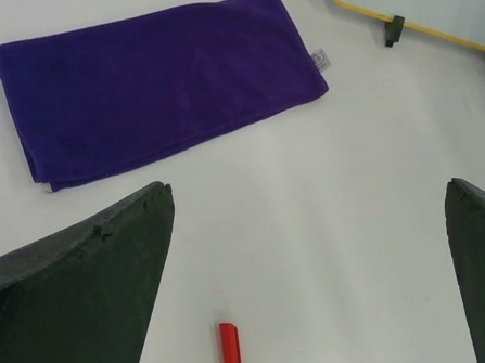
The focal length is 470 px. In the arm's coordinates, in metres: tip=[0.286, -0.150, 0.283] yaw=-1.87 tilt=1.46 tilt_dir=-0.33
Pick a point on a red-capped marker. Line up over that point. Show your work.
Red-capped marker: pixel (227, 328)
Going straight down, the gripper lands at: (211, 336)
Gap right in the image ≈ 0.010 m
Gap up in the image ≈ 0.004 m
Image right, in the arm's axes = (cos(yaw), sin(yaw)) = (cos(-1.87), sin(-1.87)) = (-0.295, -0.956)
Image up, in the arm's axes = (-sin(yaw), cos(yaw)) = (0.956, -0.295)
Move = gap right * image right + gap up * image up = 0.010 * (-0.295, -0.956) + 0.004 * (0.956, -0.295) = (0.001, -0.011) m
Goal = tip + move = (0.286, -0.150) + (0.001, -0.011) = (0.287, -0.161) m
Distance to move = sqrt(0.001^2 + (-0.011)^2) = 0.011 m
Already lined up (within 0.02 m)? 0.011 < 0.02, so yes
